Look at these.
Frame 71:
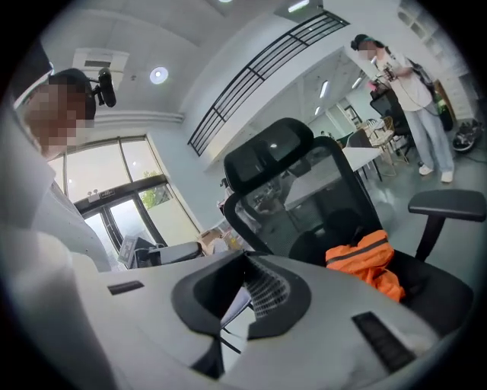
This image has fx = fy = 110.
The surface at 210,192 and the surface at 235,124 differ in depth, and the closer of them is the surface at 235,124.
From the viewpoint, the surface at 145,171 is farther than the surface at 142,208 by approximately 0.45 meters.
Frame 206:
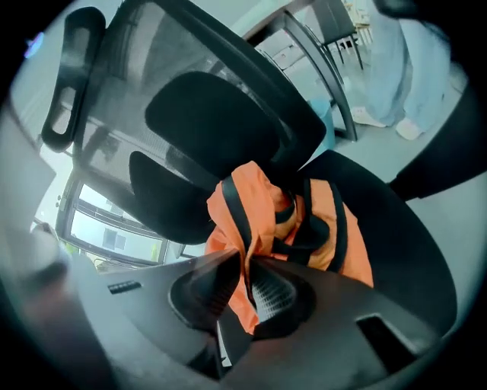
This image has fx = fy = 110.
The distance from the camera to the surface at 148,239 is 2.21 meters.
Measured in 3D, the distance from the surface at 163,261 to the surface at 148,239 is 0.80 meters.
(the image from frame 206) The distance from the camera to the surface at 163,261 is 2.47 meters.
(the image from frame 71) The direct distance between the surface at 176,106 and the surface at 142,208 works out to 3.73 meters.
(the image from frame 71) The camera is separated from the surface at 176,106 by 3.28 meters.
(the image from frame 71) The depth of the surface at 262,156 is 0.39 meters.
